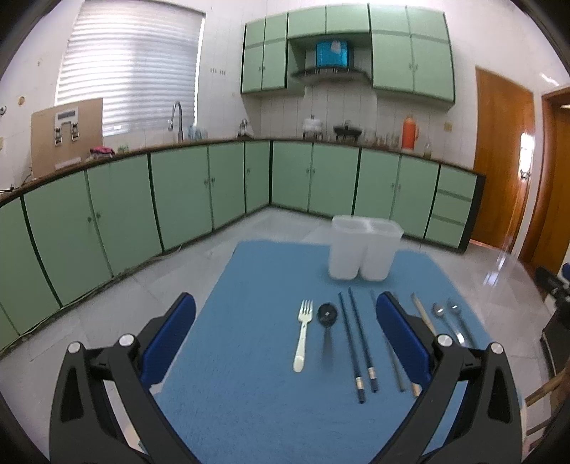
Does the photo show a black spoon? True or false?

True.

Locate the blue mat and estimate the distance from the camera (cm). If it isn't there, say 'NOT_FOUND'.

(249, 399), 22.0 cm

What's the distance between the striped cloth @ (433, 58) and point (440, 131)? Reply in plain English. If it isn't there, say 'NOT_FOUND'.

NOT_FOUND

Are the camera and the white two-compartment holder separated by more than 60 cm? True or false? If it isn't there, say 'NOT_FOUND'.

False.

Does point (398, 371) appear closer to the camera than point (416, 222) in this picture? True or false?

True.

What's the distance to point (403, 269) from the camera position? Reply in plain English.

Approximately 50.6 cm.

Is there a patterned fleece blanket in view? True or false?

False.

